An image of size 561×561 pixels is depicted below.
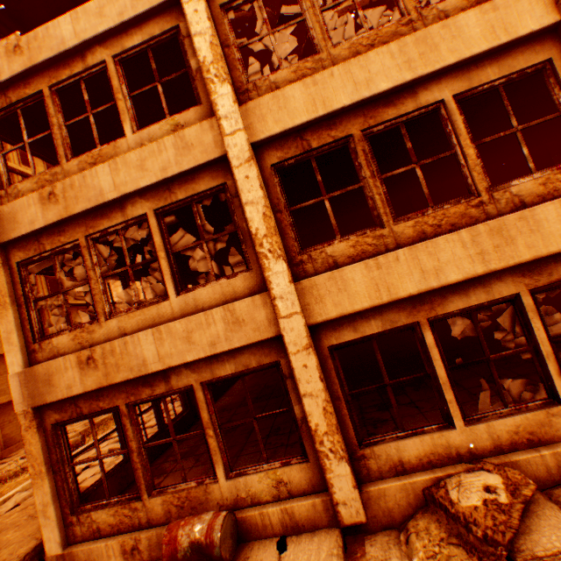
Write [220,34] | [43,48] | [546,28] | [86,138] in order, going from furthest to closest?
[86,138], [43,48], [220,34], [546,28]

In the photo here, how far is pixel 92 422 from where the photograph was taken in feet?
16.1

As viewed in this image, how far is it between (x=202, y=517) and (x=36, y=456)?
3213 mm

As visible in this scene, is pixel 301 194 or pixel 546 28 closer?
pixel 546 28

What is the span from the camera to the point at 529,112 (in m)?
7.16

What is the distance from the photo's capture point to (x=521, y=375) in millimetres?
5758

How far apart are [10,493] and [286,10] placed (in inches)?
791

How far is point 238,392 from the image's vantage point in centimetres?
1143

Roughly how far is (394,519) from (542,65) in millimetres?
6758

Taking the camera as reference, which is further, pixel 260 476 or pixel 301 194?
pixel 301 194

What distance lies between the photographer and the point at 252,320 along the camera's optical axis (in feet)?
14.2

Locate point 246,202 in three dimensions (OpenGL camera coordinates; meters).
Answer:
(-0.52, 1.22, -4.36)

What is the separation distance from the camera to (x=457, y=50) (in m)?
4.05

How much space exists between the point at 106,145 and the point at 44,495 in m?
6.16

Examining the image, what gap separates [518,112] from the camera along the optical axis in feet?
22.9

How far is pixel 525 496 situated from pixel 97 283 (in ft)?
22.0

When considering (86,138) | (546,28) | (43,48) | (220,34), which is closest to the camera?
(546,28)

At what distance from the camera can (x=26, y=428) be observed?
487 centimetres

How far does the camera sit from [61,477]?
485 cm

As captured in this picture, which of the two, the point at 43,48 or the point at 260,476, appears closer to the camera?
the point at 260,476

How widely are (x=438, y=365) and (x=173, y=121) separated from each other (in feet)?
18.9

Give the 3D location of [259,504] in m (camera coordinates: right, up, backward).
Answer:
(-0.32, -3.43, -4.30)

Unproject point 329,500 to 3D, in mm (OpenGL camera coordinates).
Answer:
(698, -3165, -4027)
